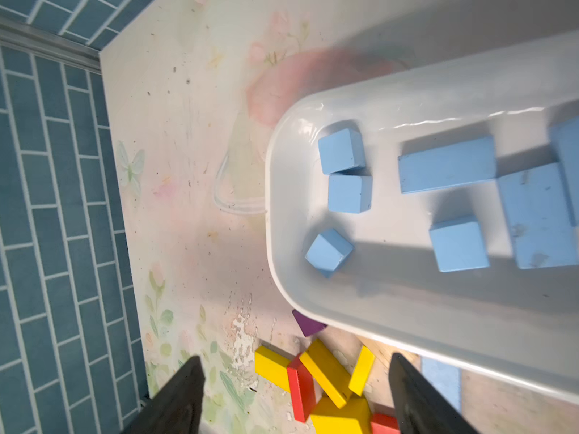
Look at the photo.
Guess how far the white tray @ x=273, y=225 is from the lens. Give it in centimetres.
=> about 22 centimetres
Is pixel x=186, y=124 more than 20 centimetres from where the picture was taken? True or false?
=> true
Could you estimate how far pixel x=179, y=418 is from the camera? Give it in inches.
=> about 3 inches
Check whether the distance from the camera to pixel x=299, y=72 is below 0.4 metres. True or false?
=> true
